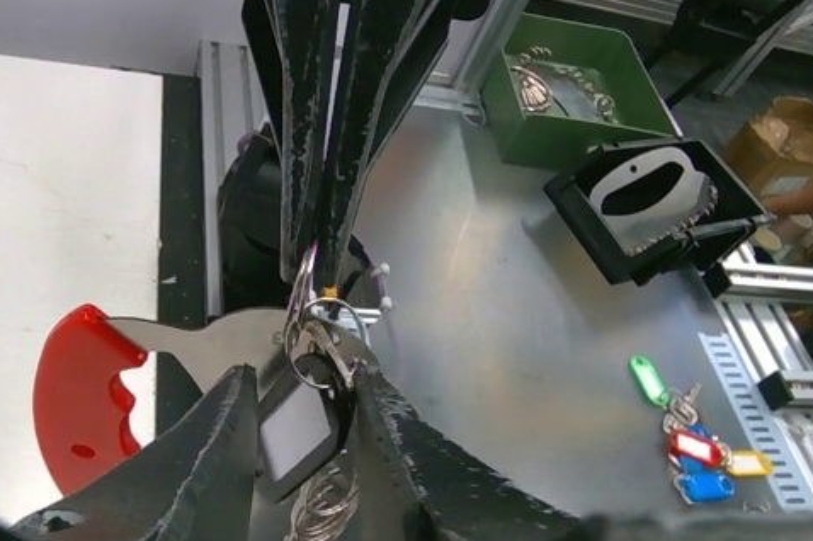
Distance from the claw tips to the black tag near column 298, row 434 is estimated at 0.013 metres.
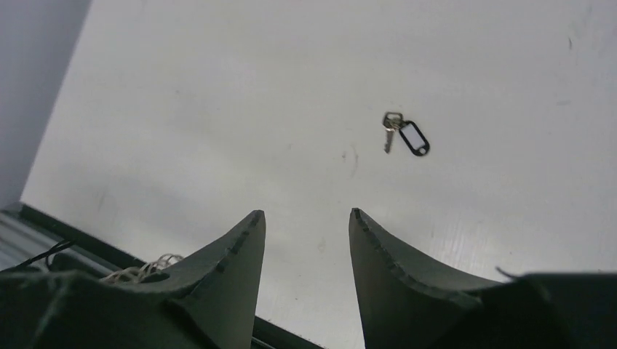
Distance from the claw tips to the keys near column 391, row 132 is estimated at 0.273 metres.
